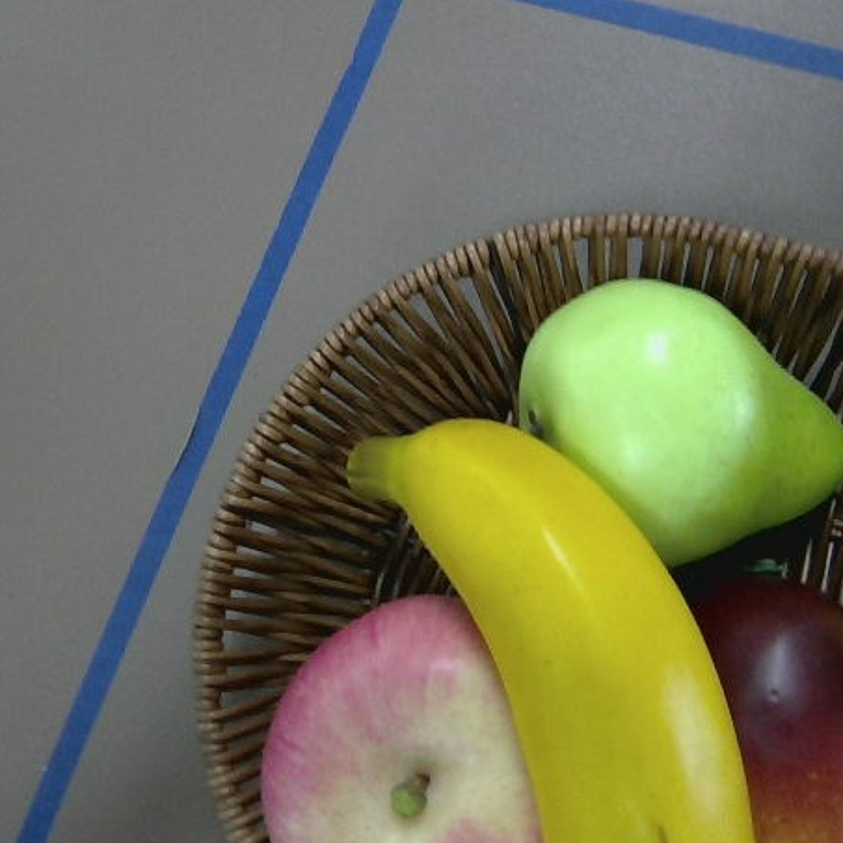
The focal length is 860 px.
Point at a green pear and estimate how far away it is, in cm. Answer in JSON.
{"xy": [650, 382], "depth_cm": 20.2}
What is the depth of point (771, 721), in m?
0.194
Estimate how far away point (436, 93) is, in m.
0.301
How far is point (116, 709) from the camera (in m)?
0.290
